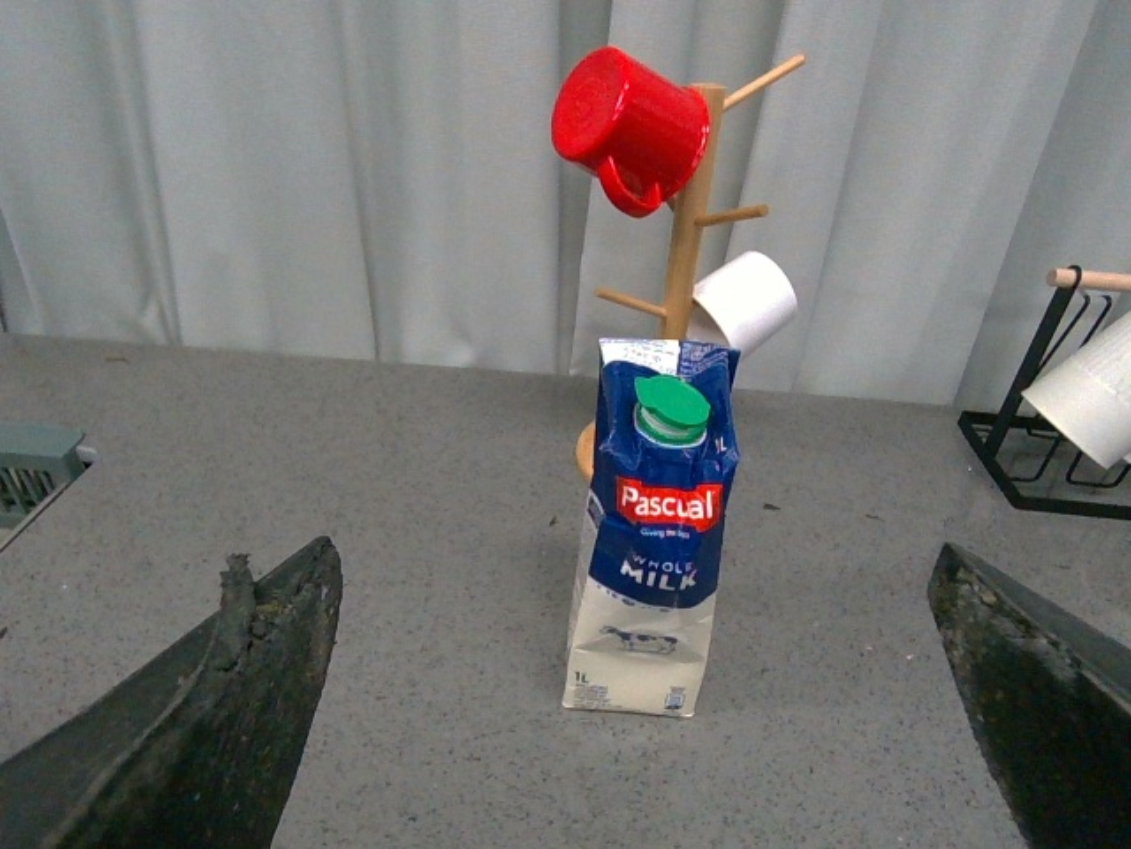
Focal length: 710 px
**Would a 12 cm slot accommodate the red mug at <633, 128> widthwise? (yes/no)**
yes

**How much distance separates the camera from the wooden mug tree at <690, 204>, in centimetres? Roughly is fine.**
around 47 cm

